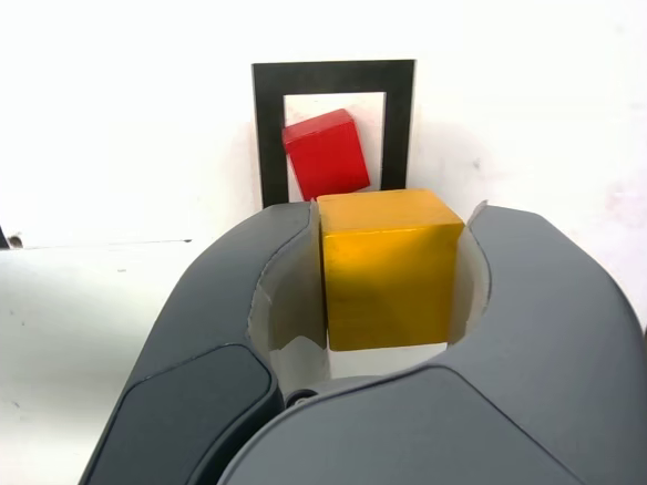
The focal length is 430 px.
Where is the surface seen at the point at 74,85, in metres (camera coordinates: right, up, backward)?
(-0.142, 0.089, -0.243)

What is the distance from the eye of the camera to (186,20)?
23.6 cm

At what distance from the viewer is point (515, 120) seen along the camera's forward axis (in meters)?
0.282

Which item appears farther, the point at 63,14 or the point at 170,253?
the point at 170,253

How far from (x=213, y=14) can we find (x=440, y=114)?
0.147m

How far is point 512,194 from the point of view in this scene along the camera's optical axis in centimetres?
30.5

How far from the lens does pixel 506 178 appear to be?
0.300m

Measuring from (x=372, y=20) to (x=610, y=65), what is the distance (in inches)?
6.14

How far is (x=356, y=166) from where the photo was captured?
0.243m

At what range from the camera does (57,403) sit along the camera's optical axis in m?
0.343

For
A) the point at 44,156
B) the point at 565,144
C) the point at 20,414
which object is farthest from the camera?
the point at 20,414

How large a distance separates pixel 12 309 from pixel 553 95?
395mm

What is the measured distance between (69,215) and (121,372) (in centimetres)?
13.5

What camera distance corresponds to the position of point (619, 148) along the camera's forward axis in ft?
0.981

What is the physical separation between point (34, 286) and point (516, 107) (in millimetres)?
345

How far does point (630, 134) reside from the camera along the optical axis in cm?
29.5

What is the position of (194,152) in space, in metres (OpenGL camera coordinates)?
(-0.080, 0.056, -0.267)

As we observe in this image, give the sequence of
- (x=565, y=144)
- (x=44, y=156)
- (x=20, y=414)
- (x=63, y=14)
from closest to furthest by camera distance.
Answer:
(x=63, y=14)
(x=44, y=156)
(x=565, y=144)
(x=20, y=414)

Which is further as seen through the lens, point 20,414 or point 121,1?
point 20,414

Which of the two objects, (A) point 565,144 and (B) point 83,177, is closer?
(B) point 83,177

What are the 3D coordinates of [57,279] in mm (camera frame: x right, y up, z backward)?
(-184, -26, -294)

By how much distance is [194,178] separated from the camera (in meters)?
0.275

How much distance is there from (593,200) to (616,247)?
0.166 feet
